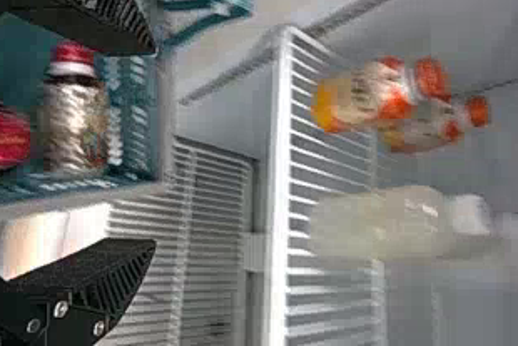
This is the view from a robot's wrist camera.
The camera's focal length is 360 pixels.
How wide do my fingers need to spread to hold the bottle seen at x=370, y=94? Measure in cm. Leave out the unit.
5.7
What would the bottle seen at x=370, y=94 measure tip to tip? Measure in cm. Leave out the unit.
13.5
